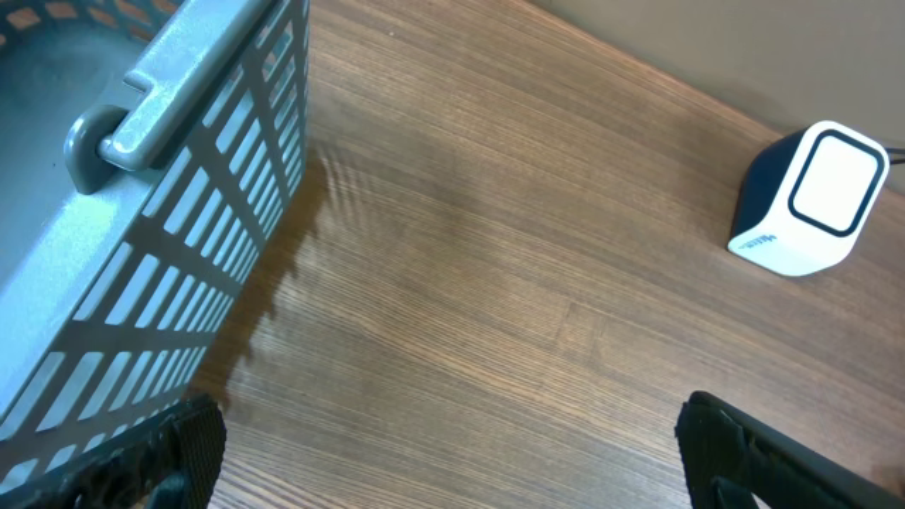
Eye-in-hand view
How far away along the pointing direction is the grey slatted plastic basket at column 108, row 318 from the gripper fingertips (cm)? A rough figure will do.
5 centimetres

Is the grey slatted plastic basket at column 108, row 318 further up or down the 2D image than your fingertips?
up

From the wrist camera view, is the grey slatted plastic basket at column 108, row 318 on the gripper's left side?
yes

